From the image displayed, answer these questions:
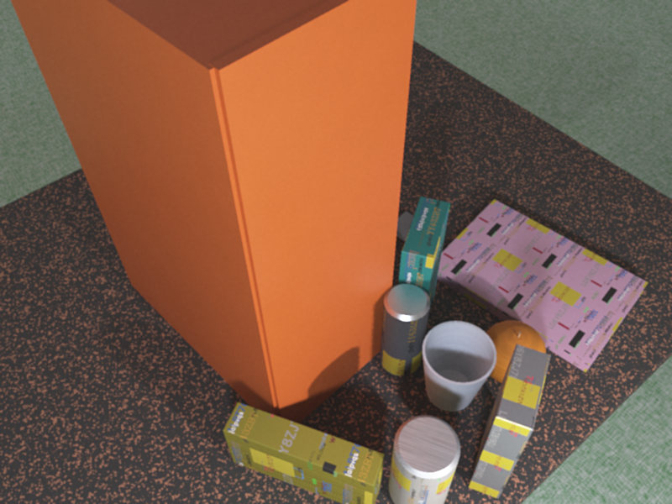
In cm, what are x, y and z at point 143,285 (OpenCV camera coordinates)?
(-25.8, 4.4, 88.1)

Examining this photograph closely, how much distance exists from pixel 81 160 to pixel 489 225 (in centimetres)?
56.8

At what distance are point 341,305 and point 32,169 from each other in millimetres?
1669

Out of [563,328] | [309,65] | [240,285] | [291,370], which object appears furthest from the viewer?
[563,328]

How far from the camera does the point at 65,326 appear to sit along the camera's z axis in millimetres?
897

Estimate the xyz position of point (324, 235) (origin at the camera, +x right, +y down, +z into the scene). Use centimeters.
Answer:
(-1.0, -1.5, 59.1)

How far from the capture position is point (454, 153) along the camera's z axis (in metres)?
1.107

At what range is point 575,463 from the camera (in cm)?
142.2

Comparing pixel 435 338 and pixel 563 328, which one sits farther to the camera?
pixel 563 328

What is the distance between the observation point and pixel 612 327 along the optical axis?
860 mm

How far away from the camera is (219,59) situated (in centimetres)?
39.9

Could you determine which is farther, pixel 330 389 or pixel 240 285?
pixel 330 389

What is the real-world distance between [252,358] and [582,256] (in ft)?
1.690

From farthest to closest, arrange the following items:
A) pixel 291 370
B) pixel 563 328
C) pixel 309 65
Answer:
pixel 563 328, pixel 291 370, pixel 309 65

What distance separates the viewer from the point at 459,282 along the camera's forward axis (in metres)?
0.910

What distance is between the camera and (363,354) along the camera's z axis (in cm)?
82.6

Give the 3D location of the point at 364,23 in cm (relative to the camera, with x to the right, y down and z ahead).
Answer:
(2.0, -16.2, 46.5)

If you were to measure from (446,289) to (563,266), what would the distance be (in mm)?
167

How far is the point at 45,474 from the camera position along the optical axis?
0.767m

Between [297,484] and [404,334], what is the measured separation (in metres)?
0.208

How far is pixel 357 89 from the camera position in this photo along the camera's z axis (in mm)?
502

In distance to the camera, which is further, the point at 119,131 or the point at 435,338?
the point at 435,338

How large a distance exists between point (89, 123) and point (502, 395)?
0.476m
